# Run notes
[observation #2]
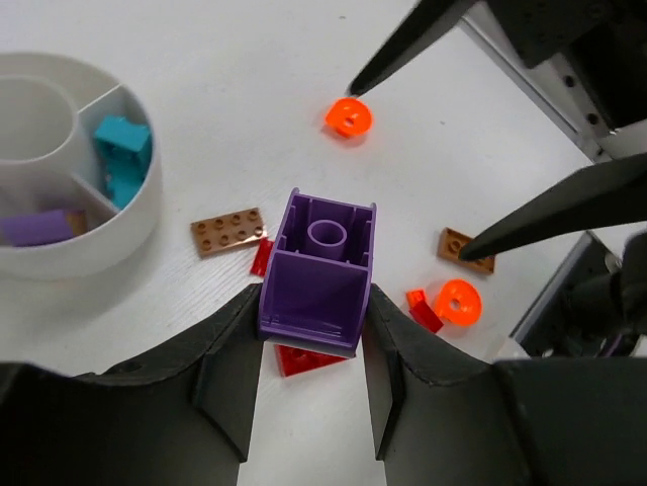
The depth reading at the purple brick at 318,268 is 125mm.
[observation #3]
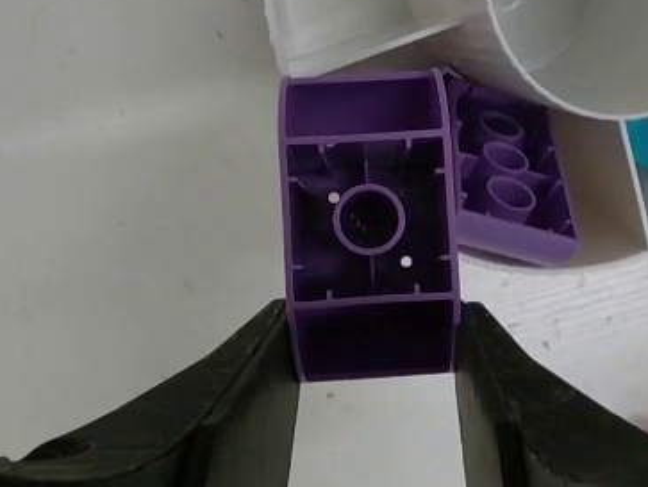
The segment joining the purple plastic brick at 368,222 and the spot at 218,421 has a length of 66mm.
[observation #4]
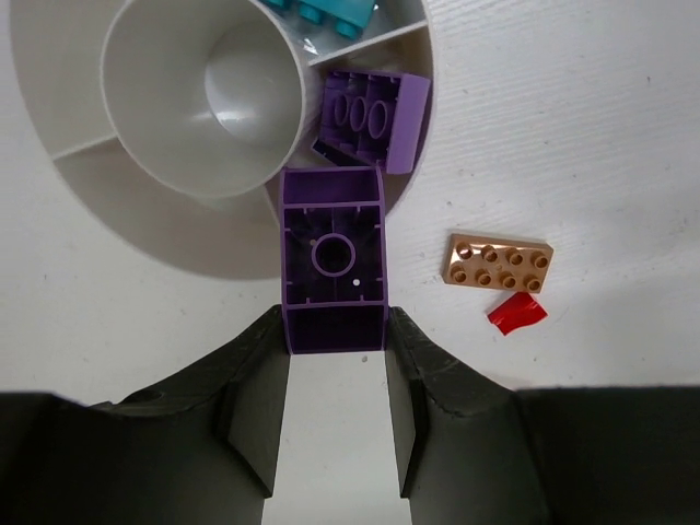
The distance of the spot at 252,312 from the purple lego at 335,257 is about 166mm.
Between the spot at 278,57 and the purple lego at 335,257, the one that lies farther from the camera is the spot at 278,57.
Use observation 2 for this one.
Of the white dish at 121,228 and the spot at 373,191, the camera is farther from the spot at 373,191.
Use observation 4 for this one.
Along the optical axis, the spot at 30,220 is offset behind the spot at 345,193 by 121mm.
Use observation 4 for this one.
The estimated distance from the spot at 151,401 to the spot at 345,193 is 96mm.
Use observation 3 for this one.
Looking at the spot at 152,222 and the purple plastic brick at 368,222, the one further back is the spot at 152,222.
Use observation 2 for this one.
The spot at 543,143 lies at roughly 537mm from the camera.
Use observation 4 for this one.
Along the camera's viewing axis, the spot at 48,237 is 273mm out.
